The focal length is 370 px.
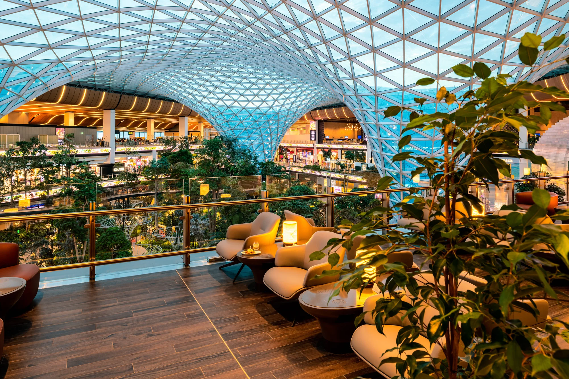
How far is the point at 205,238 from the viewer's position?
782 cm

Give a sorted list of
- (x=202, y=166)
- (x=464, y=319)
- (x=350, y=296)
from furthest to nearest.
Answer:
(x=202, y=166), (x=350, y=296), (x=464, y=319)

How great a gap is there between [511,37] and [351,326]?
54.2ft

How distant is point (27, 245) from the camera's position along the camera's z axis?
258 inches

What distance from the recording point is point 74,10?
17.1 m

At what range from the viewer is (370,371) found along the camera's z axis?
388 centimetres

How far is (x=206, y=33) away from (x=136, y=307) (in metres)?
20.9

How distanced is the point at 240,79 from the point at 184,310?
32864 mm

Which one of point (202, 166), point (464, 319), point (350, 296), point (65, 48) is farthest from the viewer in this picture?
point (202, 166)

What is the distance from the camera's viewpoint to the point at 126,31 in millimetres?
20734

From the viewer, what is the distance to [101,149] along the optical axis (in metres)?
42.0

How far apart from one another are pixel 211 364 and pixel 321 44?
747 inches

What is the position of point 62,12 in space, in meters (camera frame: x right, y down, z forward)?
(-10.04, -8.02, 16.89)

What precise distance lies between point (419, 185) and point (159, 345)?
2478 centimetres

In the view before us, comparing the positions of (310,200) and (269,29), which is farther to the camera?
(269,29)

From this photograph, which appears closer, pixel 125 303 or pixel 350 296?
pixel 350 296

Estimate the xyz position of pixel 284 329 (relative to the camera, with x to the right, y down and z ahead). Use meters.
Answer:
(0.00, 1.80, 4.79)

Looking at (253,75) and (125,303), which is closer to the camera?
(125,303)

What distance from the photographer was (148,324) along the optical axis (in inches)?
192

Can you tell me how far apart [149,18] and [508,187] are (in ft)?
60.6

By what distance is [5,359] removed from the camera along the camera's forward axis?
404 cm

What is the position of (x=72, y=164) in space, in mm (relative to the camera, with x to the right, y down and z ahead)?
(-15231, -1831, 26906)

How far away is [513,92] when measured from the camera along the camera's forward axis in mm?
1428
